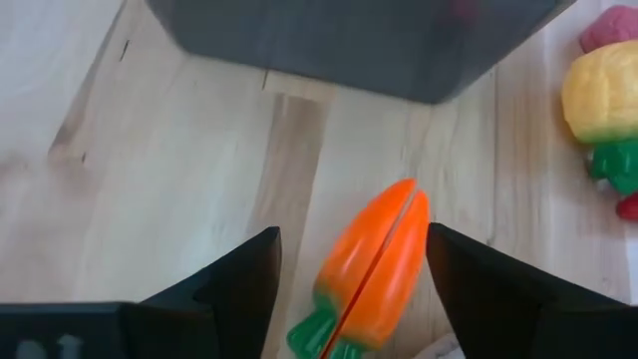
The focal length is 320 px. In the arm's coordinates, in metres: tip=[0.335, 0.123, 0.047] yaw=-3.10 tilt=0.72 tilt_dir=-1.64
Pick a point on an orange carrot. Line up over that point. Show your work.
Orange carrot: at (381, 237)
Spot straight below the gripper: (341, 251)
Error right in the picture ≈ 0.016 m
Error up in the picture ≈ 0.004 m
Picture right, in the arm's axes = (cos(yaw), sin(yaw)) = (cos(-3.10), sin(-3.10)) = (-0.999, -0.042)
Picture up, in the arm's axes = (-sin(yaw), cos(yaw)) = (0.042, -0.999)
Move = error right × picture right + error up × picture up = 0.016 × (-0.999, -0.042) + 0.004 × (0.042, -0.999) = (-0.016, -0.005) m
New position = tip + move = (0.335, 0.123) + (-0.016, -0.005) = (0.319, 0.118) m
Length of the move = √((-0.016)² + (-0.005)²) = 0.017 m
Lined up before moving (within 0.02 m)? 0.017 < 0.02, so yes
